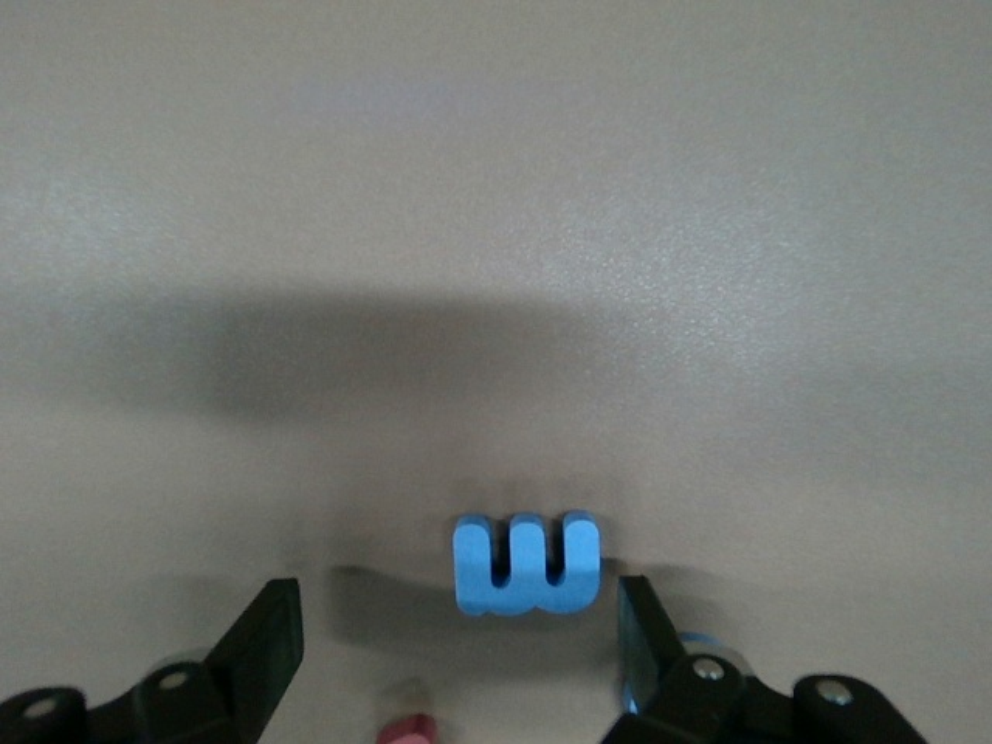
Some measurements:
the blue E-shaped letter @ (529, 564) vertical offset from gripper line, tool frame (centimetres)	up by 1.4
hand lateral shift for the blue E-shaped letter @ (529, 564) (centimetres)	right by 1.8
camera range to the blue E-shaped letter @ (529, 564) (centimetres)	14.8
